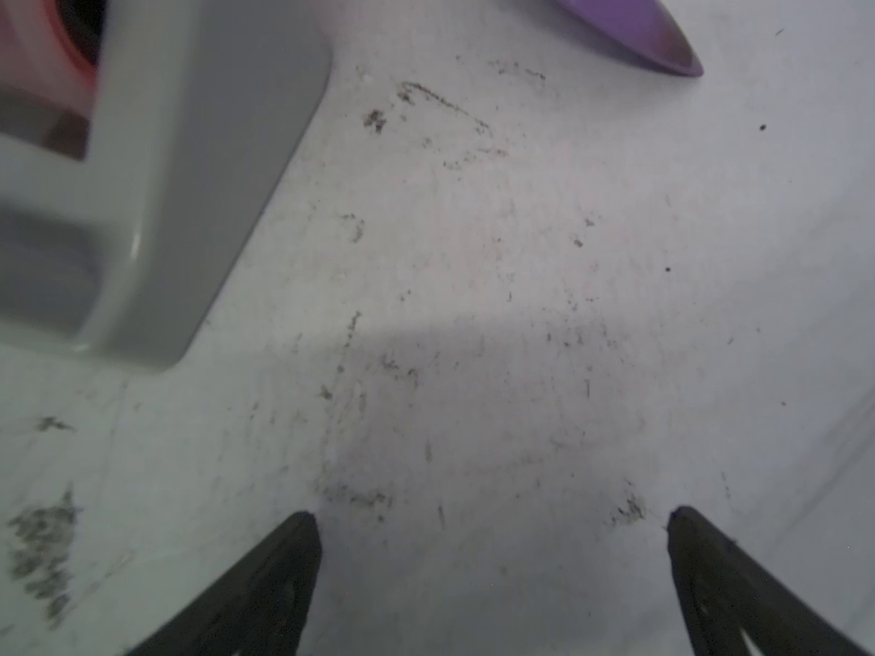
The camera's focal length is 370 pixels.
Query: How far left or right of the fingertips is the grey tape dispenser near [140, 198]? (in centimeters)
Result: left: 7.8 centimeters
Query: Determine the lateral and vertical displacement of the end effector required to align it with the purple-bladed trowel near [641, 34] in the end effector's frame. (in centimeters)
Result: right: 5.6 centimeters and up: 11.7 centimeters
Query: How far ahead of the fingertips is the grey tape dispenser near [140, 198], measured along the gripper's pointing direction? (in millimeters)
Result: approx. 21 millimeters
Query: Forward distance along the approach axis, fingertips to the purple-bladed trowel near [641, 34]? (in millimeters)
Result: approx. 106 millimeters
